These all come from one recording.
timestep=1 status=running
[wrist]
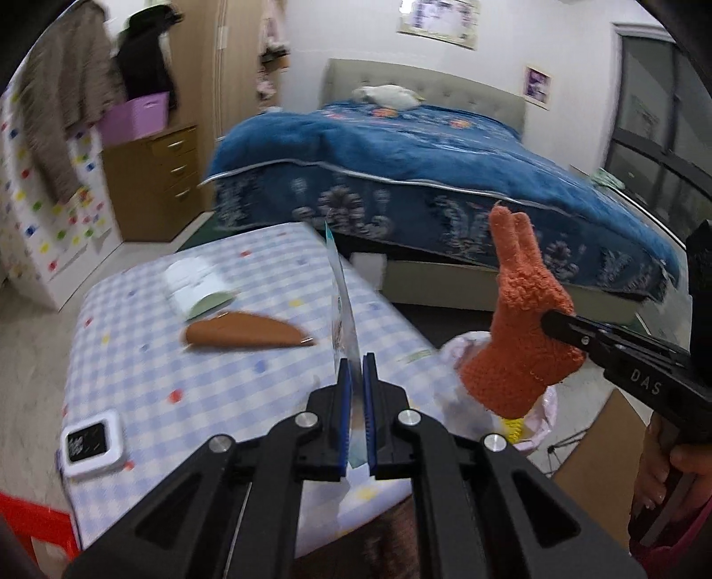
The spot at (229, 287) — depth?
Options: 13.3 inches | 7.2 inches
13.3 inches
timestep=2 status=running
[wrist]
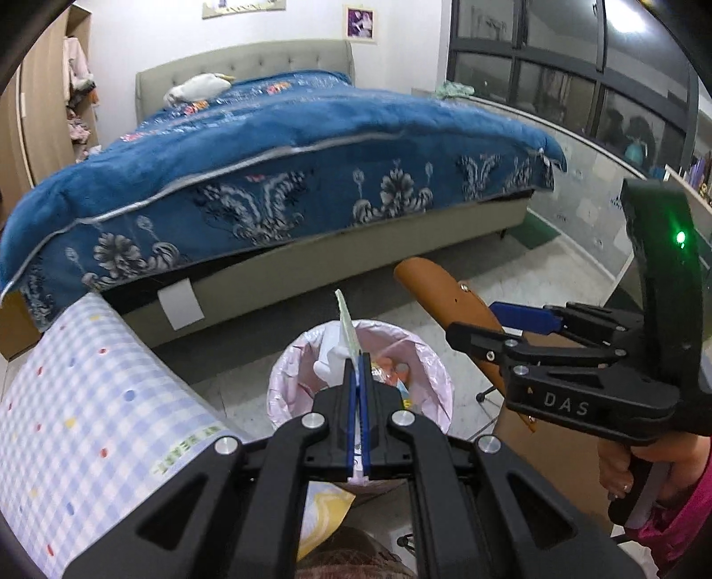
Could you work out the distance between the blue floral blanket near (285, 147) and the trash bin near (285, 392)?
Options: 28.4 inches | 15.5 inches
15.5 inches
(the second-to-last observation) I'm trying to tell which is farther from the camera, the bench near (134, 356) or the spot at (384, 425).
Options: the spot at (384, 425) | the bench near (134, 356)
the bench near (134, 356)
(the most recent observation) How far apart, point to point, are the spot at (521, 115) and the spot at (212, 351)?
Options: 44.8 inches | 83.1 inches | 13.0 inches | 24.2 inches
83.1 inches
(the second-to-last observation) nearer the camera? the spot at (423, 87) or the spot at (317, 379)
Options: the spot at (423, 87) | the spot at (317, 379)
the spot at (317, 379)
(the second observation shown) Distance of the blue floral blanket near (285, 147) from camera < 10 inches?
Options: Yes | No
No
